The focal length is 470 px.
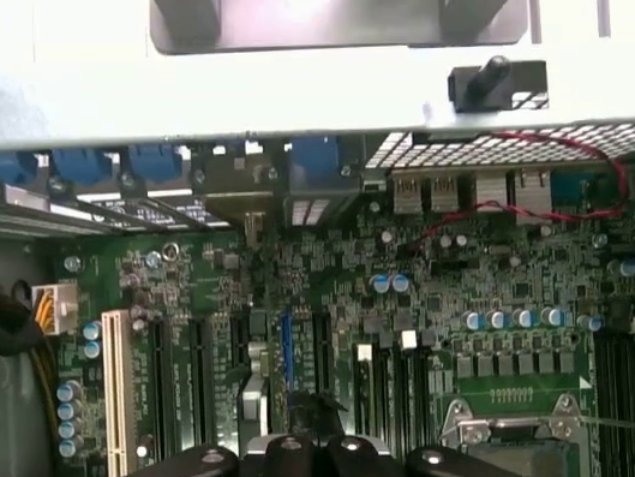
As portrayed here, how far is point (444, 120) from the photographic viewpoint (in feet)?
0.312

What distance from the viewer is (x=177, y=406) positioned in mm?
231

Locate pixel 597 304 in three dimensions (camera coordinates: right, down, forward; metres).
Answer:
(0.143, 0.034, 0.247)

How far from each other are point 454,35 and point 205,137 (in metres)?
0.224

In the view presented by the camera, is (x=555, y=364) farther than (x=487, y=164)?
Yes

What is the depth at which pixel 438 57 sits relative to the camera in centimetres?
9.6

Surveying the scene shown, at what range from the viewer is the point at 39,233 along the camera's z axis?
0.665 feet

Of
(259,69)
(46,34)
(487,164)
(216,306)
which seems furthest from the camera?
(46,34)

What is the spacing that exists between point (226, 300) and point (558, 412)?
0.179 metres

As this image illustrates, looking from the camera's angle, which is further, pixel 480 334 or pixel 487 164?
pixel 480 334

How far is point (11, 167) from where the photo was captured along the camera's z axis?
118 mm

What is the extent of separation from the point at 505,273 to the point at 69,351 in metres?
0.226

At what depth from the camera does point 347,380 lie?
0.778ft

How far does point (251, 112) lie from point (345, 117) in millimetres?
18

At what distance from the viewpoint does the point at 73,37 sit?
25.9 centimetres

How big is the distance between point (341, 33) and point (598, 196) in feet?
0.526

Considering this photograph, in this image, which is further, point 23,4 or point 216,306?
point 23,4

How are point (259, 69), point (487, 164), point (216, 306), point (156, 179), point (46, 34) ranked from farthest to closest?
1. point (46, 34)
2. point (216, 306)
3. point (487, 164)
4. point (156, 179)
5. point (259, 69)

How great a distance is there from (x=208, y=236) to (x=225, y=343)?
0.055 m

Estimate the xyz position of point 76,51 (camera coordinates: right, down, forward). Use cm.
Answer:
(-13.4, -10.4, 25.8)

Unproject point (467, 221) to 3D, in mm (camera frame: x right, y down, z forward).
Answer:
(76, -8, 245)

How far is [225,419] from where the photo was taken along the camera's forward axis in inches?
9.15

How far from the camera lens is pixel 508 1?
0.273 meters
